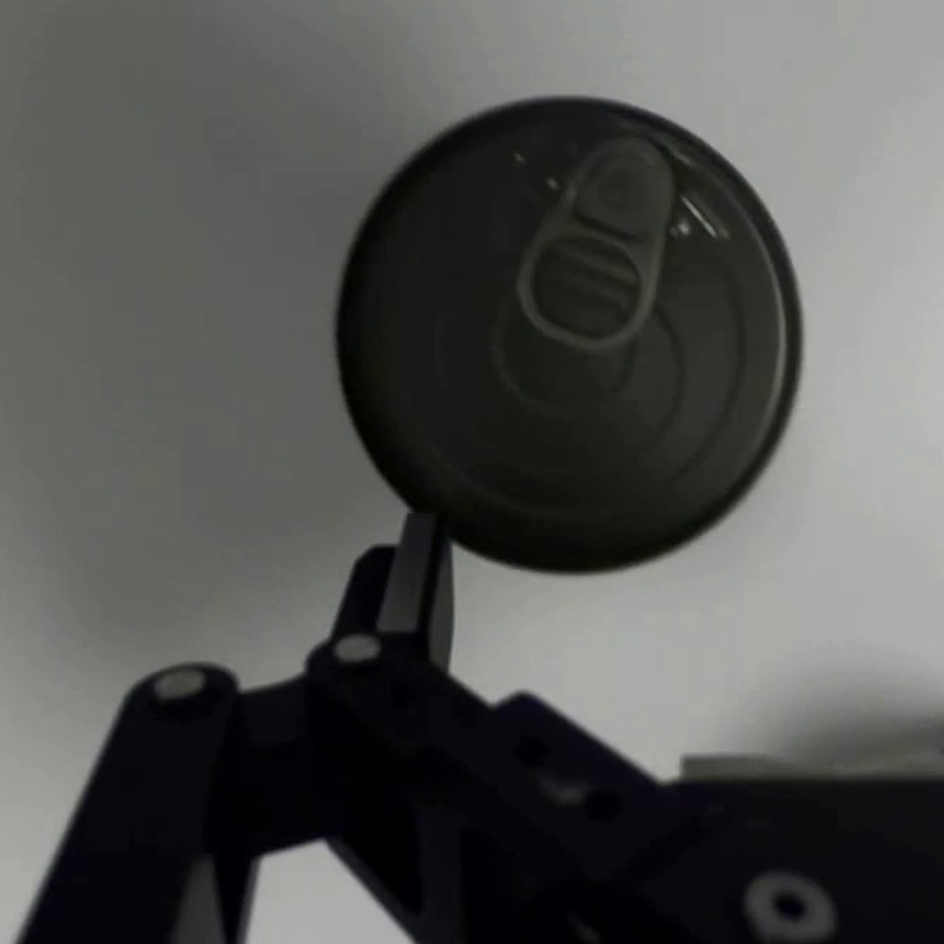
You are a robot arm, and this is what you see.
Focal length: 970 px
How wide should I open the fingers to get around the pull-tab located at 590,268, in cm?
about 1.9 cm
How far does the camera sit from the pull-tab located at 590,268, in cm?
about 15.2 cm
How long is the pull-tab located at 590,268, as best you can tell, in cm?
about 3.2 cm
